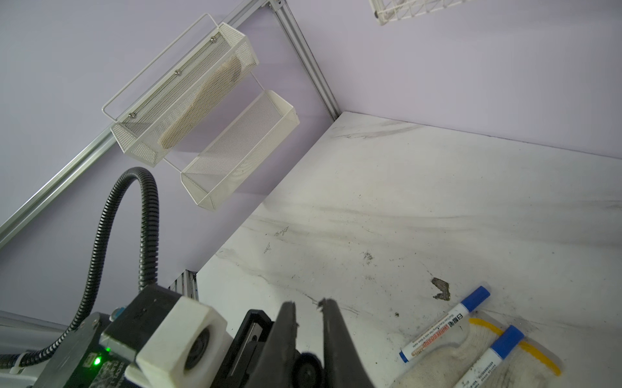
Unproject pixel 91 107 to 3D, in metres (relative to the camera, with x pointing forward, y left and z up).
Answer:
(0.478, 0.474, 0.166)

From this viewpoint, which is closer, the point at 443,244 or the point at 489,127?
the point at 443,244

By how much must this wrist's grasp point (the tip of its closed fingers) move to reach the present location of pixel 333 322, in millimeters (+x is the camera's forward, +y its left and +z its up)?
(-18, -10, 6)

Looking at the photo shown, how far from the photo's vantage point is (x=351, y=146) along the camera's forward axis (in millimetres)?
621

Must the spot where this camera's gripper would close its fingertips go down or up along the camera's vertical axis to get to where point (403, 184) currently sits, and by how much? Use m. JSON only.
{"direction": "up", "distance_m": 0.058}

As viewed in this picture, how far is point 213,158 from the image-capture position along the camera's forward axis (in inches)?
23.93

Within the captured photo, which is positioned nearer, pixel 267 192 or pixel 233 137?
pixel 233 137

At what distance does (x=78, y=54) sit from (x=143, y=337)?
61.0cm

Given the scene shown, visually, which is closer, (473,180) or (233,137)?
(473,180)

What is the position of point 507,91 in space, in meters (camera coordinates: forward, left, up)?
(0.331, -0.306, 0.138)

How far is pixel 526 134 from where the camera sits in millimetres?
352

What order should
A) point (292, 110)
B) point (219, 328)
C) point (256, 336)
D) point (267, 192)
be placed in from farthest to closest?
1. point (267, 192)
2. point (292, 110)
3. point (256, 336)
4. point (219, 328)

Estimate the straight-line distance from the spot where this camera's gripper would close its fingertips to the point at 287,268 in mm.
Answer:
422

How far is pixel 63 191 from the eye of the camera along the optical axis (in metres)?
0.505

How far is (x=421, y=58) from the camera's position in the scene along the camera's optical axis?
400mm

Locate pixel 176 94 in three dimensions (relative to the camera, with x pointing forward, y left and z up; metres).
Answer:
(0.528, 0.318, 0.212)

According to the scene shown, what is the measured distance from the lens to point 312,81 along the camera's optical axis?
0.710 meters

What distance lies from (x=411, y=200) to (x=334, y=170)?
23.3 cm

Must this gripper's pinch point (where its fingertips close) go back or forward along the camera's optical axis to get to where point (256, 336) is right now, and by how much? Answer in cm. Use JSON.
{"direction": "forward", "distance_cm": 8.4}

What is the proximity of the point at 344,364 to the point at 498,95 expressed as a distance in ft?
1.470

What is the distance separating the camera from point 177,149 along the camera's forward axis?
0.584 meters

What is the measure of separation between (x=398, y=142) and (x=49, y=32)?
2.443ft

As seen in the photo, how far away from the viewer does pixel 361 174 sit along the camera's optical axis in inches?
21.18

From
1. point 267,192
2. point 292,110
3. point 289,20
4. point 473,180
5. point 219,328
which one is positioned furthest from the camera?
point 267,192

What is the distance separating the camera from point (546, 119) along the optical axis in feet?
1.043

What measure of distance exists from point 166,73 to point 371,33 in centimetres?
47.3

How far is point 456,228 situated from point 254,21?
0.648m
